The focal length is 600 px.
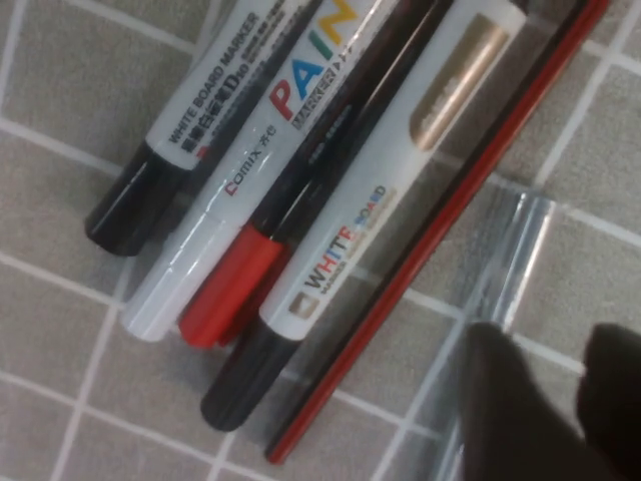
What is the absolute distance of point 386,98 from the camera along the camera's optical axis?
0.505ft

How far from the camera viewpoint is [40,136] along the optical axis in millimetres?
176

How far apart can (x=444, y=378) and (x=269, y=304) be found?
5.9cm

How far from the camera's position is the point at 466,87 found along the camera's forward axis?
14.4cm

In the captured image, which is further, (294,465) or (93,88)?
(294,465)

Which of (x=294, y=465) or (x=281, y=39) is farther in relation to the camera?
(x=294, y=465)

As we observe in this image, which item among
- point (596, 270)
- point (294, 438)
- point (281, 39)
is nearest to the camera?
point (281, 39)

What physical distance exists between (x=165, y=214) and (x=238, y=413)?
6.2 centimetres

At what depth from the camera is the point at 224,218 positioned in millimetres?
159

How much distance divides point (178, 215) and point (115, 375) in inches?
2.34

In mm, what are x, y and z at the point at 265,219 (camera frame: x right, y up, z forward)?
(-13, 7, 162)

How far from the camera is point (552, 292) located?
172 millimetres

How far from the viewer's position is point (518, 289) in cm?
17.0

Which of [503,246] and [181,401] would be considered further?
[181,401]

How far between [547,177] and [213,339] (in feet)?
0.34

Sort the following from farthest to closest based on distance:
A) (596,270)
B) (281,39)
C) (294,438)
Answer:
(294,438) → (596,270) → (281,39)

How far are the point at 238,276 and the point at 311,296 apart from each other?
21 millimetres

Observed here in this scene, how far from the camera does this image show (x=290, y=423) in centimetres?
18.9

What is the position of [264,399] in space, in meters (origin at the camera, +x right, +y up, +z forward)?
(-0.015, -0.048, 0.193)

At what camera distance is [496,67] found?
156 mm

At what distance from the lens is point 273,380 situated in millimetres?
176

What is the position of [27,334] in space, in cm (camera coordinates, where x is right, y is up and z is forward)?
(-9.1, -2.8, 19.6)
